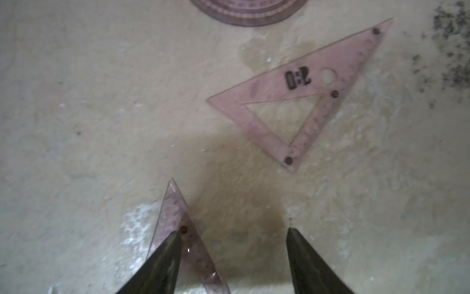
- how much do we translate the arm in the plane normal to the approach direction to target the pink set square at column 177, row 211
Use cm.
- Left by 3.4 cm, then up by 1.2 cm.
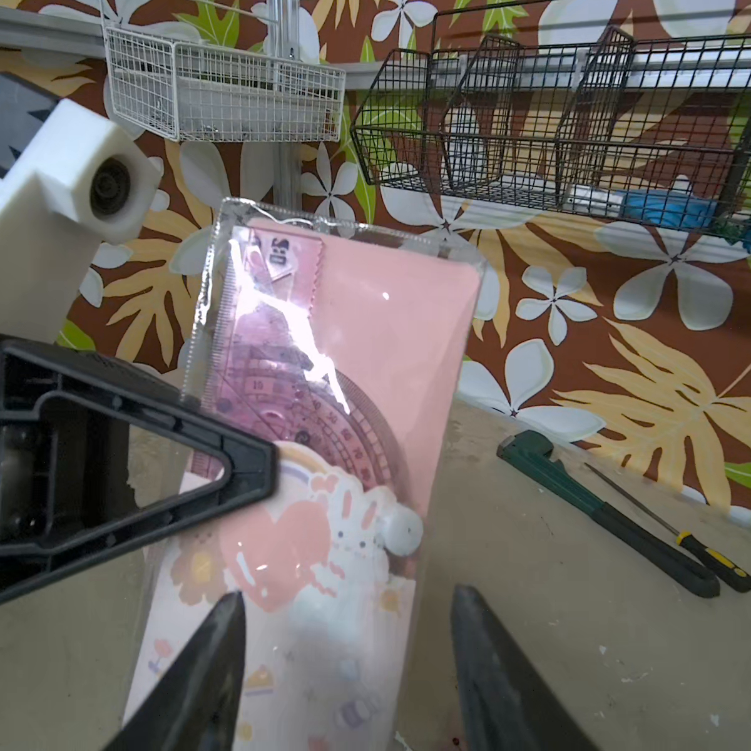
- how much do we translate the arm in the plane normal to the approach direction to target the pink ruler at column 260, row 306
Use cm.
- Left by 2.7 cm, then up by 4.7 cm.
